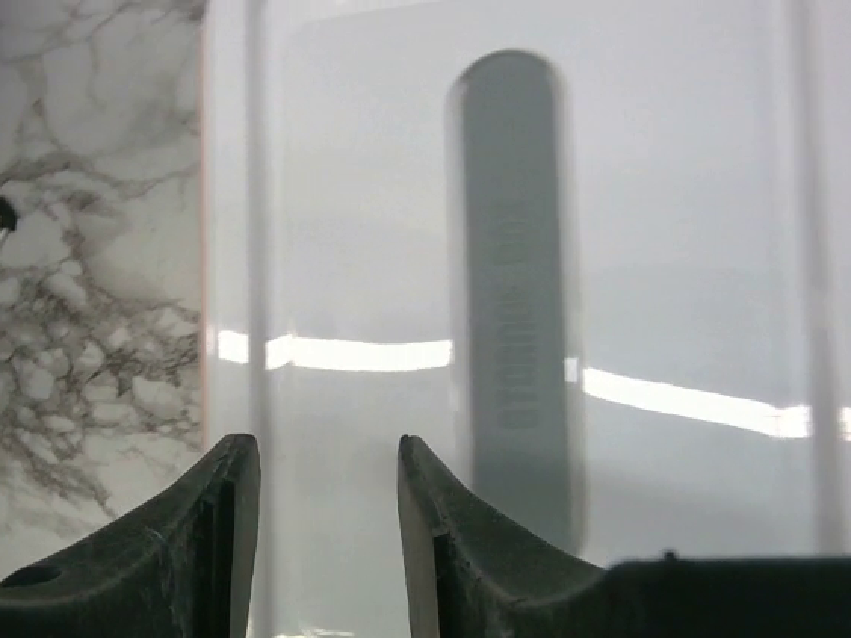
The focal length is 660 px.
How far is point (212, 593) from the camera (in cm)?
9.7
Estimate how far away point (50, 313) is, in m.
0.442
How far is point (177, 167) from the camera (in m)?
0.423
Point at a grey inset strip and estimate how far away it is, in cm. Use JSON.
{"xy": [508, 89], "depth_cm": 21.5}
